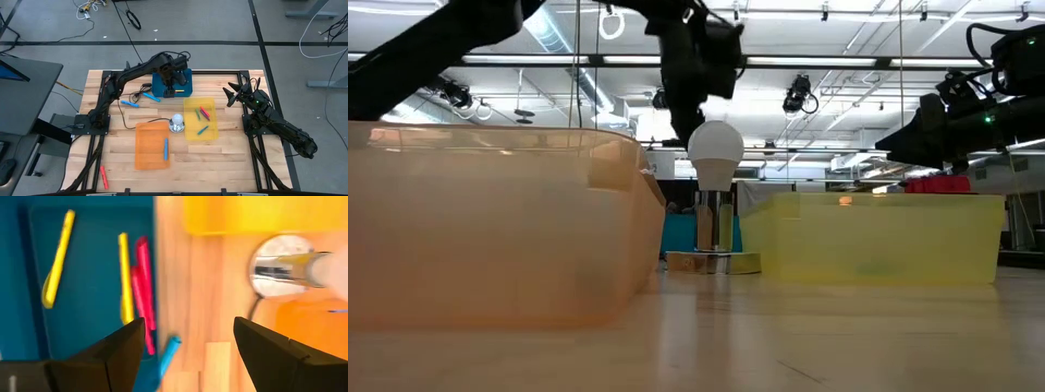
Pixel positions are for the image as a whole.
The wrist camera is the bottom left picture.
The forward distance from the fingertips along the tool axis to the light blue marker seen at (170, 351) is 4.8 in.
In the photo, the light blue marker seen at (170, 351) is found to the left of the gripper.
